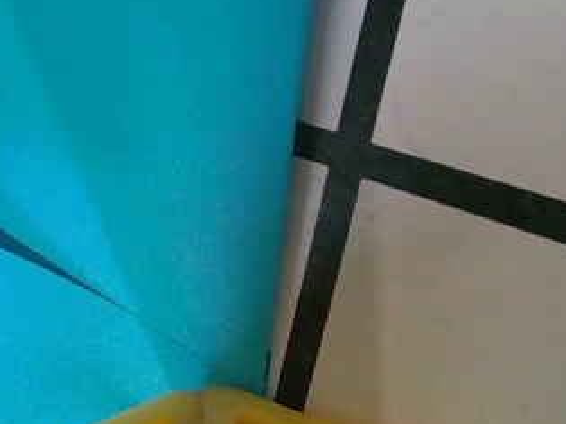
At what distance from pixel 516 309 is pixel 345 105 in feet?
0.088

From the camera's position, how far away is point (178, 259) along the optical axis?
9.1 cm

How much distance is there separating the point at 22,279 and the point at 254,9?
56 mm

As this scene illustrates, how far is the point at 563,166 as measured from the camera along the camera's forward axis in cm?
7.0

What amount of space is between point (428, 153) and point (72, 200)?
0.050 m

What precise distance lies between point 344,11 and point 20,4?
0.153 feet

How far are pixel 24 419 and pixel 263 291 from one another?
5.2cm

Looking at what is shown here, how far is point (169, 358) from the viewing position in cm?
9.6

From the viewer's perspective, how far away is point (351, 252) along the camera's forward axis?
0.082 meters

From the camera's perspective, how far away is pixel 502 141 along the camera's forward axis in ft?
0.235

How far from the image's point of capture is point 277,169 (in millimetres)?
83

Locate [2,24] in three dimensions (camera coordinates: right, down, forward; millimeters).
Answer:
(-40, -27, 95)

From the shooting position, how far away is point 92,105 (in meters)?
0.091

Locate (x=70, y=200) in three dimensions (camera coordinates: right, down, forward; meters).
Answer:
(-0.030, -0.002, 0.097)

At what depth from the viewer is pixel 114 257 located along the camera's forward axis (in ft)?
0.315

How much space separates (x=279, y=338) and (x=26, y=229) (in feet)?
0.138

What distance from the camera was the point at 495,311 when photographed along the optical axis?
76mm

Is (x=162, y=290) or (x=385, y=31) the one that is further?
(x=162, y=290)

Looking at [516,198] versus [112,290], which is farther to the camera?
[112,290]

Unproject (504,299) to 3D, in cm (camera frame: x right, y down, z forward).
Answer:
(2.2, 0.9, 7.5)
